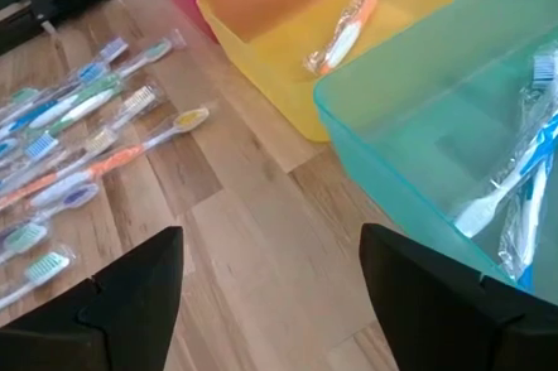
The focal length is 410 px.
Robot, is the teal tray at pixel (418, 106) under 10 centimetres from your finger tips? no
